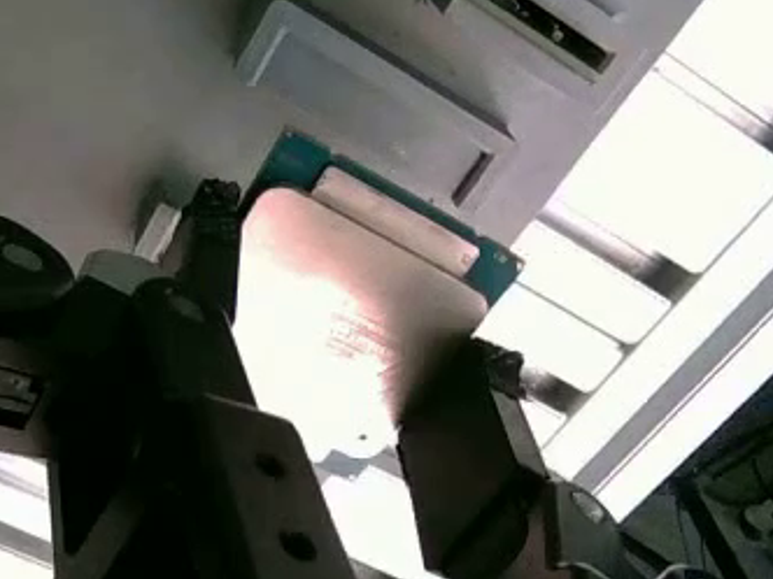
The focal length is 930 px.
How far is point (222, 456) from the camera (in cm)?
8.4
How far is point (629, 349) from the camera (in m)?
0.234
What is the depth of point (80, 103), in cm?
19.3
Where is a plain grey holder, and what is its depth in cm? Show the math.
Location: (396, 117)
Opposite edges: (254, 32), (492, 179)
Size in pixels = √((492 − 254)² + (179 − 32)²) = 280 px
Real size ≈ 5.6 cm
Distance from the camera = focal length × real size / size in pixels = 930 × 5.6 / 280 = 18.6 cm
